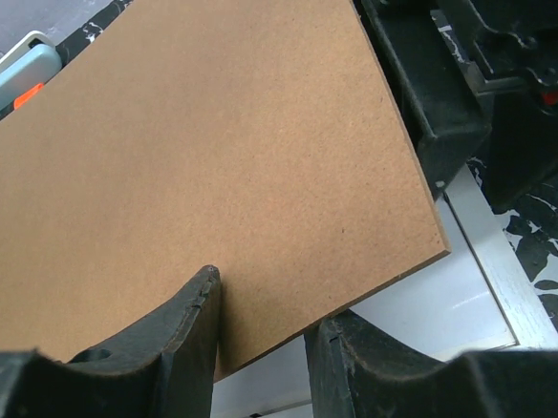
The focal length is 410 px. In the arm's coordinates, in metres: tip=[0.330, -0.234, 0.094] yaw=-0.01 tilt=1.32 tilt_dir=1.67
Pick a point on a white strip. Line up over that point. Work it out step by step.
White strip: pixel (528, 322)
Going straight down, the gripper lands at: (263, 282)
Gap right in the picture ≈ 0.094 m
Gap up in the picture ≈ -0.008 m
Picture right, in the arm's axes = (cos(yaw), sin(yaw)) = (cos(-0.01), sin(-0.01)) = (1.000, -0.010)
Picture up, in the arm's axes = (-sin(yaw), cos(yaw)) = (0.010, 1.000)
Move = gap right · picture right + gap up · picture up = 0.094 · (1.000, -0.010) + (-0.008) · (0.010, 1.000) = (0.094, -0.009) m
Target = tip + move = (0.330, -0.234) + (0.094, -0.009) = (0.424, -0.243) m
Length of the move = √(0.094² + (-0.009)²) = 0.094 m
Lined up before moving (within 0.02 m)? 0.094 ≥ 0.02, so no
